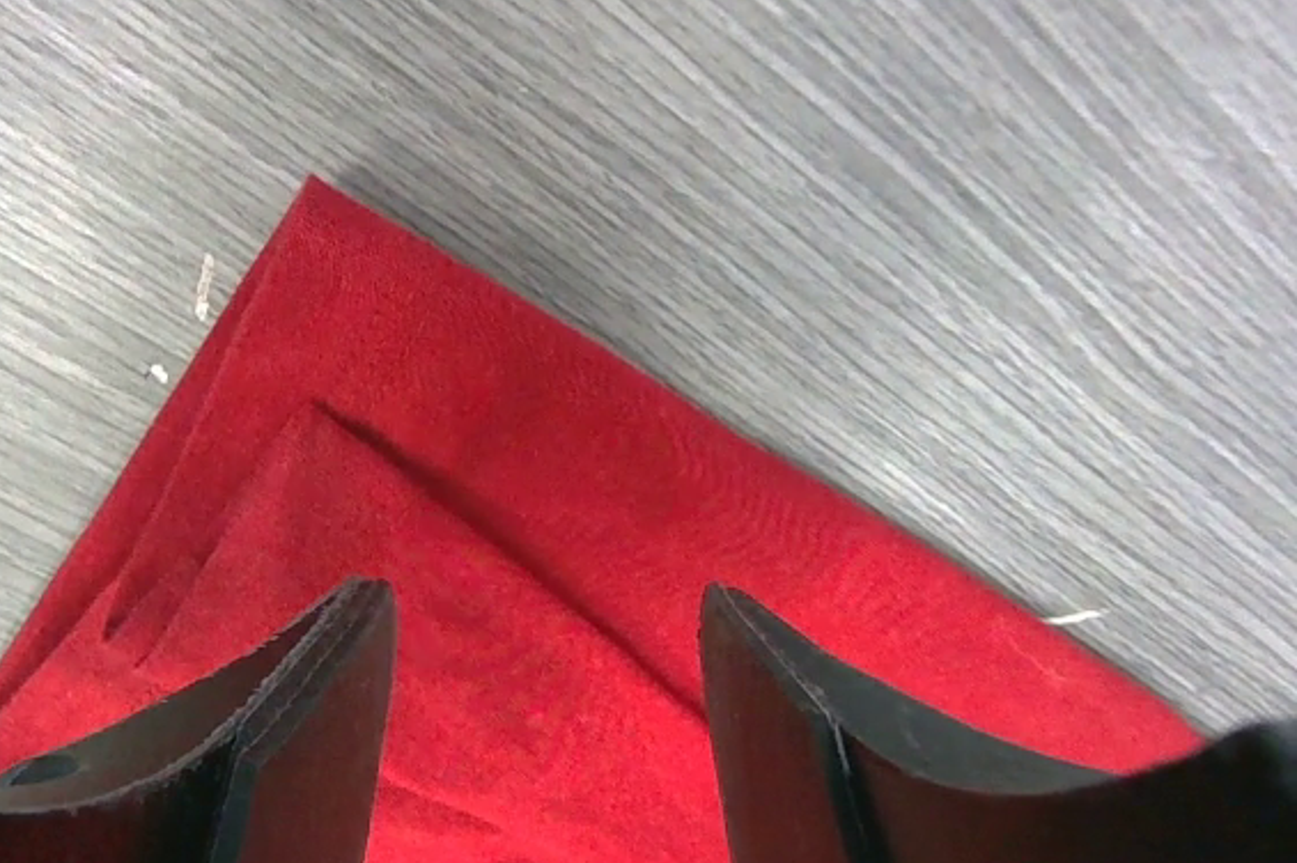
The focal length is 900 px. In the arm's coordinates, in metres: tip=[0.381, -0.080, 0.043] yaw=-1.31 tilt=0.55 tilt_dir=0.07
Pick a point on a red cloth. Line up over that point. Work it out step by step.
Red cloth: at (382, 418)
Where the gripper would land: (529, 545)
Gap right in the image: about -0.026 m
Gap up in the image: about 0.026 m
Image right, in the arm's axes = (cos(yaw), sin(yaw)) = (cos(-1.31), sin(-1.31)) = (0.258, -0.966)
Image up, in the arm's axes = (-sin(yaw), cos(yaw)) = (0.966, 0.258)
Move = gap right * image right + gap up * image up = -0.026 * (0.258, -0.966) + 0.026 * (0.966, 0.258) = (0.018, 0.032) m
Target = tip + move = (0.381, -0.080) + (0.018, 0.032) = (0.399, -0.048) m
Length of the move = sqrt(0.018^2 + 0.032^2) = 0.037 m
Lined up already (within 0.02 m)? 0.037 >= 0.02, so no
